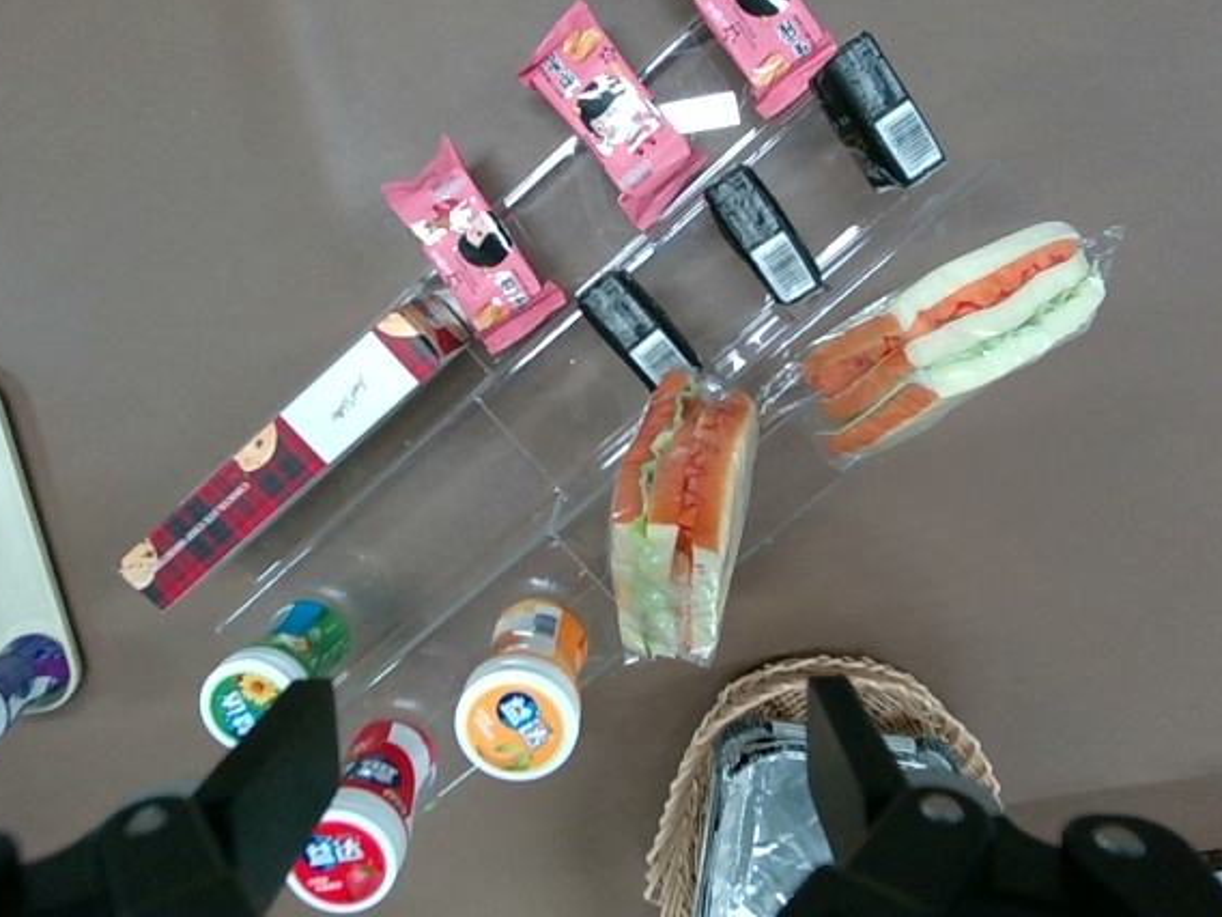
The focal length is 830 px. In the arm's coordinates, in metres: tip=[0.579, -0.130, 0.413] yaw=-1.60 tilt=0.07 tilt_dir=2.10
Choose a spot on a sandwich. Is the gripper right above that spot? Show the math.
Sandwich: at (969, 334)
Where the gripper would land: (641, 441)
Error right in the picture ≈ 0.132 m
Error up in the picture ≈ 0.048 m
Picture right, in the arm's axes = (cos(yaw), sin(yaw)) = (cos(-1.60), sin(-1.60)) = (-0.029, -1.000)
Picture up, in the arm's axes = (-sin(yaw), cos(yaw)) = (1.000, -0.029)
Move = error right × picture right + error up × picture up = 0.132 × (-0.029, -1.000) + 0.048 × (1.000, -0.029) = (0.044, -0.133) m
New position = tip + move = (0.579, -0.130) + (0.044, -0.133) = (0.623, -0.263) m
Length of the move = √(0.044² + (-0.133)²) = 0.140 m
Lined up (within 0.02 m)? 0.140 ≥ 0.02, so no
